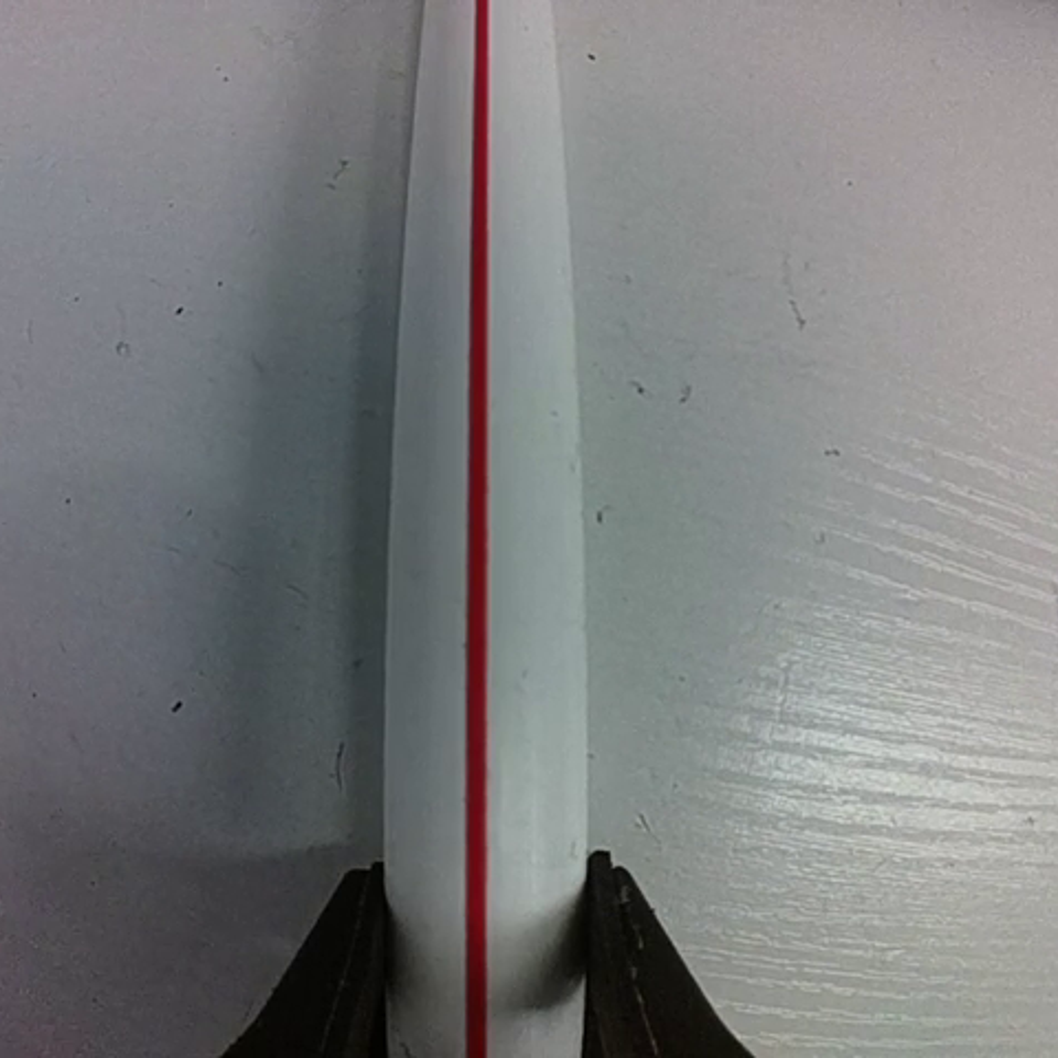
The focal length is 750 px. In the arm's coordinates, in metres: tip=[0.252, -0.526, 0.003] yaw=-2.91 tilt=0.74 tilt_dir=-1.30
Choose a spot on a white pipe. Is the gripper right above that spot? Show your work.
White pipe: at (536, 677)
Going straight down, the gripper lands at: (498, 889)
Gap right in the image ≈ 0.005 m
Gap up in the image ≈ 0.031 m
Image right, in the arm's axes = (cos(yaw), sin(yaw)) = (cos(-2.91), sin(-2.91)) = (-0.973, -0.230)
Image up, in the arm's axes = (-sin(yaw), cos(yaw)) = (0.230, -0.973)
Move = gap right * image right + gap up * image up = 0.005 * (-0.973, -0.230) + 0.031 * (0.230, -0.973) = (0.002, -0.031) m
Goal = tip + move = (0.252, -0.526) + (0.002, -0.031) = (0.254, -0.557) m
Length of the move = sqrt(0.002^2 + (-0.031)^2) = 0.031 m
Lined up (within 0.02 m)? 0.031 >= 0.02, so no
